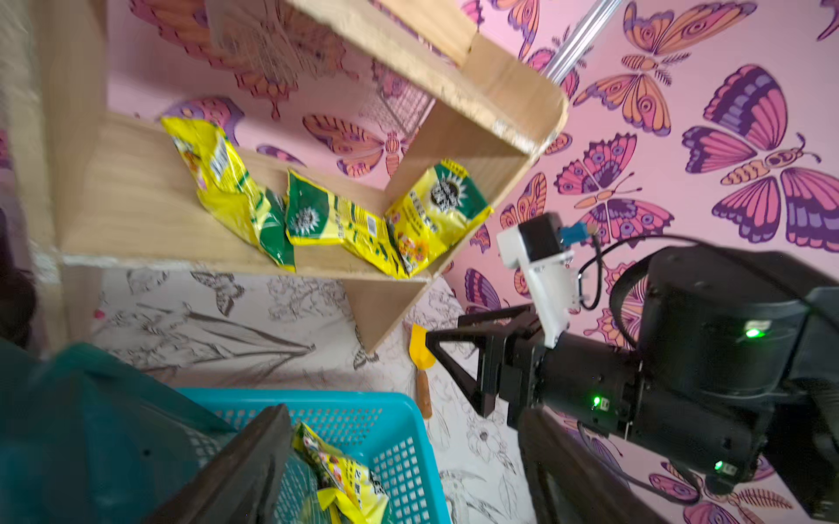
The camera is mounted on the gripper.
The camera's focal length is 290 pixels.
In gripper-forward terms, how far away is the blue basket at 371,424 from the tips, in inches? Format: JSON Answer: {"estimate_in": 7.5}
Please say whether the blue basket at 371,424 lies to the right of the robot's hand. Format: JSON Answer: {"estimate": false}
